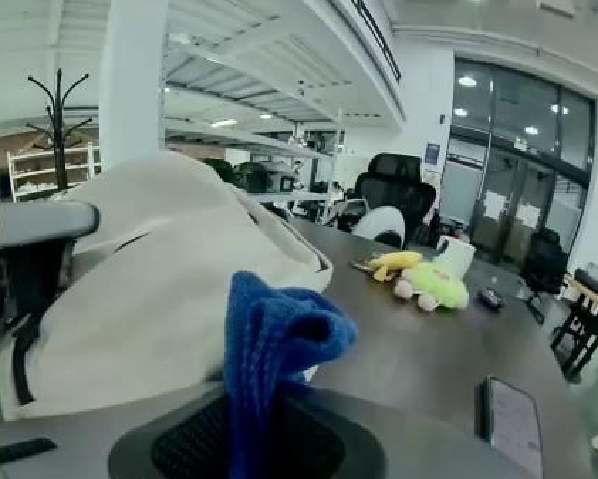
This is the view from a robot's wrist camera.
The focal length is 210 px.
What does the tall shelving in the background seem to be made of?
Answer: White-painted metal
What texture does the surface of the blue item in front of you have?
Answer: It has a fuzzy, towel-like texture.
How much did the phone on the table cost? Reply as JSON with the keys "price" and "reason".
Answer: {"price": null, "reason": "The photo doesn't show what the phone cost, so I can't tell."}
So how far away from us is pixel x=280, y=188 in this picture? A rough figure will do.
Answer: The estimated depth of pixel x=280, y=188 from the camera is 199 cm.
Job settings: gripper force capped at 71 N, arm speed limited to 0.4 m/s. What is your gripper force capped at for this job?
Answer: My gripper force is capped at 71 N.
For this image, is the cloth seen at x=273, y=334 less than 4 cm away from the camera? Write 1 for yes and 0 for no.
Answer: 0
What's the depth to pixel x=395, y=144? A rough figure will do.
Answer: From the viewpoint of this photo, pixel x=395, y=144 is 484 cm away.
